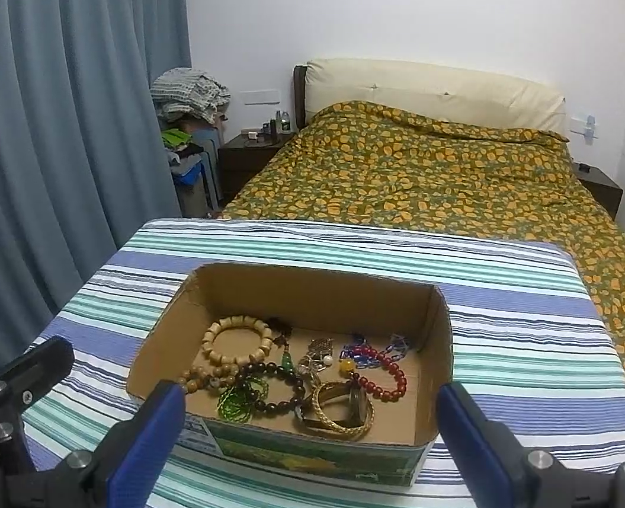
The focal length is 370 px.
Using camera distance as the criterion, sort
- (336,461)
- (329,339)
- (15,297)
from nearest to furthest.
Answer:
(336,461), (329,339), (15,297)

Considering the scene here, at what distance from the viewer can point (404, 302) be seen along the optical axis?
15.73 inches

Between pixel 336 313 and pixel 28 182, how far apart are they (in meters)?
1.390

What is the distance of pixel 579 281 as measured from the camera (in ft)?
1.666

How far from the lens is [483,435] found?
0.284ft

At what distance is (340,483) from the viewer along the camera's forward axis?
0.285 metres

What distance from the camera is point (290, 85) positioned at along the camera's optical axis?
225.6 centimetres

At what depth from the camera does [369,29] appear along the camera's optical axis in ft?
6.331

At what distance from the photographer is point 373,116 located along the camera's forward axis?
196.0 cm

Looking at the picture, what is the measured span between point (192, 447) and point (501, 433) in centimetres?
32.5

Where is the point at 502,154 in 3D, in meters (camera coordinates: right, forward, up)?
(1.038, 1.749, 0.561)

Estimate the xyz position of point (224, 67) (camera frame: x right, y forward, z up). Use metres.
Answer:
(-0.607, 2.271, 1.319)

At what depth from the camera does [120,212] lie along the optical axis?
1.668 m

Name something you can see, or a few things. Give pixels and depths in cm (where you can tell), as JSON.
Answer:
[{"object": "gold bangle", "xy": [336, 408]}, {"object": "bed", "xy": [433, 168], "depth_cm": 173.7}]

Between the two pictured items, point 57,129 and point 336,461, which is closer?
point 336,461

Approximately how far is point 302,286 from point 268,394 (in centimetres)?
12.9

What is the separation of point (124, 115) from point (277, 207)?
37.90 inches

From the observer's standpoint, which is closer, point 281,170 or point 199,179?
point 281,170
